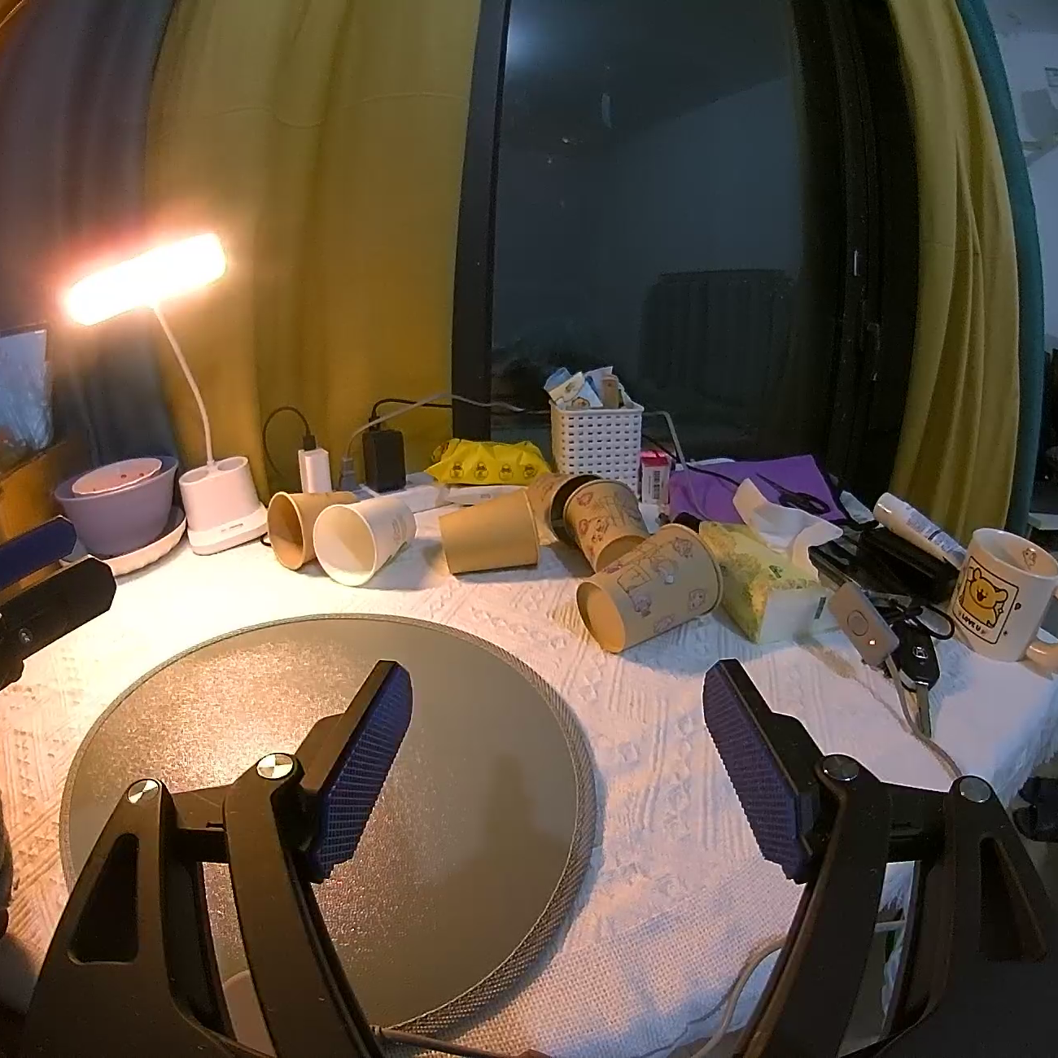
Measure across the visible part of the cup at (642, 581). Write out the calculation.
True span: about 6.1 cm
Opposite edges: (624, 554), (673, 627)
Span in pixels = sqrt((673 - 624)^2 + (627 - 554)^2) = 88 px
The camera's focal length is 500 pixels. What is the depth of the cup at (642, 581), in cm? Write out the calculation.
Depth = focal length * true span / span in pixels = 500 * 6.1 / 88 = 34.7 cm
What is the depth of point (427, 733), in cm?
25.9
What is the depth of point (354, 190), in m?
0.44
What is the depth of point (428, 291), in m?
0.52
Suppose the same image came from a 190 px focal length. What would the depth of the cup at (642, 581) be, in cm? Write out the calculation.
Depth = focal length * true span / span in pixels = 190 * 6.1 / 88 = 13.2 cm
